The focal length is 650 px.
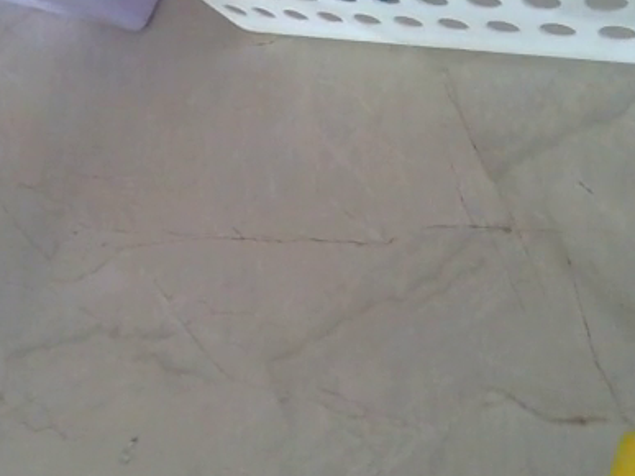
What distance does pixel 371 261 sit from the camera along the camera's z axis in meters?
0.21

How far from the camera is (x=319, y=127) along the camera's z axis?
0.23 metres

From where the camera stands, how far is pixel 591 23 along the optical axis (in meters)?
0.16

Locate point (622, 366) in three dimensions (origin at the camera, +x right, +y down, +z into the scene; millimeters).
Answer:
(75, 32, 164)

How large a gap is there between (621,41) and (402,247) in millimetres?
81

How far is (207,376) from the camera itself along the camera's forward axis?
0.23 m

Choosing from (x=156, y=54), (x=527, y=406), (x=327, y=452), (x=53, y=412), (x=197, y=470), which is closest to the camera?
(x=527, y=406)

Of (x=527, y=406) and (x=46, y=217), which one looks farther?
(x=46, y=217)

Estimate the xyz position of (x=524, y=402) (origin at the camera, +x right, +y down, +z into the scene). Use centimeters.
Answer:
(5.4, 4.3, 17.4)

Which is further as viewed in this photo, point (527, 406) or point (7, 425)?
point (7, 425)

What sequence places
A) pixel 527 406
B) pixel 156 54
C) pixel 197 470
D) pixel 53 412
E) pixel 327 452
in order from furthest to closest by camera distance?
1. pixel 156 54
2. pixel 53 412
3. pixel 197 470
4. pixel 327 452
5. pixel 527 406

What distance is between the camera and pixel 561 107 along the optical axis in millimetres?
188

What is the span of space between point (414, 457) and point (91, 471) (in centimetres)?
13.5

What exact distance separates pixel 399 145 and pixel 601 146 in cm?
6.0

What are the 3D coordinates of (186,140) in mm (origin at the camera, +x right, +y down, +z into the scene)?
(-55, -41, 266)

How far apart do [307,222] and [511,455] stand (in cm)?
9.7

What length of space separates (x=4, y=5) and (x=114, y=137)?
165 millimetres

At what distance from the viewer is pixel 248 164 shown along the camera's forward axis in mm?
245

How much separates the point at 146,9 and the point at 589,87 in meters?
0.20

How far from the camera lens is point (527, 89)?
19.4 cm

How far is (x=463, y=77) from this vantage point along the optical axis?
20.6cm

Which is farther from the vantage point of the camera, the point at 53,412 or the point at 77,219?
the point at 77,219

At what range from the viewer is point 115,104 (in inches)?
11.70
